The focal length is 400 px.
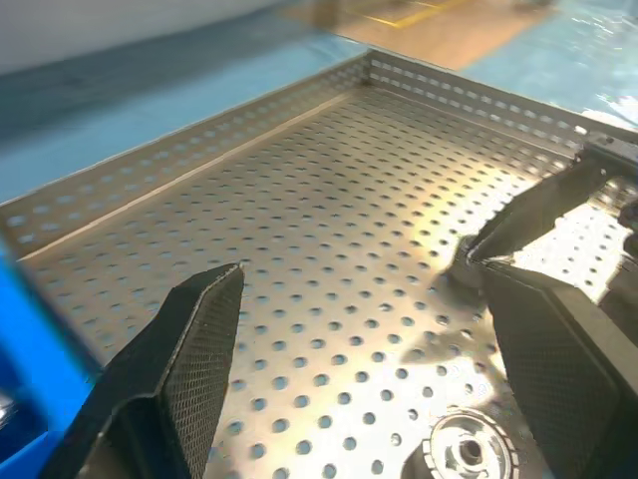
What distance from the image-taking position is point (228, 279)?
0.09 meters

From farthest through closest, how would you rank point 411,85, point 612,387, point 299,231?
point 411,85
point 299,231
point 612,387

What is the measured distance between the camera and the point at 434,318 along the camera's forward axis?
23.6cm

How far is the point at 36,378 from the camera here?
145mm

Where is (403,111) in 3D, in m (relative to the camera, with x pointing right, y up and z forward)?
(0.090, 0.140, 0.428)

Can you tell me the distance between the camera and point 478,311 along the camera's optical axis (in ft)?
0.79

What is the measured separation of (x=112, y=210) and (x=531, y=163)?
36.3 cm

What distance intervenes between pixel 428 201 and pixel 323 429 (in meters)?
0.20

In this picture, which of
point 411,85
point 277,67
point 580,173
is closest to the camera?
point 580,173

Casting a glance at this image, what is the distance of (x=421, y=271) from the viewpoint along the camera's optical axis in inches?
10.31

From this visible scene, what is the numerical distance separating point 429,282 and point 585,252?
0.12 metres

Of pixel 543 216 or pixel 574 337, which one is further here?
pixel 543 216

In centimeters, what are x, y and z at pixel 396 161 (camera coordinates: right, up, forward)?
(6.8, 7.1, 35.6)

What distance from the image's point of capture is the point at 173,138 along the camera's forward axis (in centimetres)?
30.4

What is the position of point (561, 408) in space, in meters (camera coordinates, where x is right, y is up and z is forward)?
(0.044, -0.031, 0.071)

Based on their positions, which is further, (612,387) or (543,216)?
(543,216)

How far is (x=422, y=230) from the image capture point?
29.2 centimetres

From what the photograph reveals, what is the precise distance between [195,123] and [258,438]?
0.24m

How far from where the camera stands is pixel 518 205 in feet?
0.63

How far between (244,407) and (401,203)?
0.630 feet

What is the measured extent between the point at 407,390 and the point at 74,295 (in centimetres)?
20.7

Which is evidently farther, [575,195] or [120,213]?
[120,213]

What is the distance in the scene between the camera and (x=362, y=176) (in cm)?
34.0
